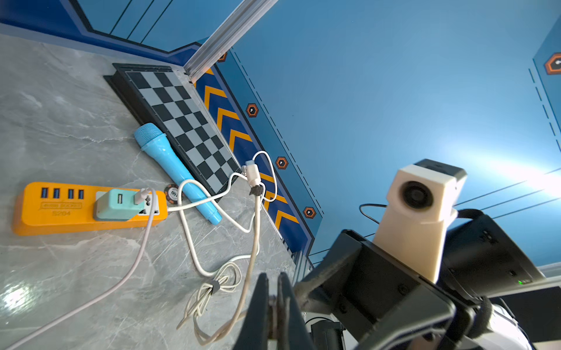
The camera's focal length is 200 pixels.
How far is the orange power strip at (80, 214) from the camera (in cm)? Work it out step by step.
Physical span ≈ 5.5 cm
Edge pixels: (79, 185), (81, 231)
Apparent span = √((81 − 79)² + (231 − 185)²) = 46 px
Depth = focal length × physical span / apparent span = 200 × 5.5 / 46 = 23.9 cm
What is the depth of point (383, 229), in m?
0.170
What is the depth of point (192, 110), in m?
0.504
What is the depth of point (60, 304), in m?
0.219
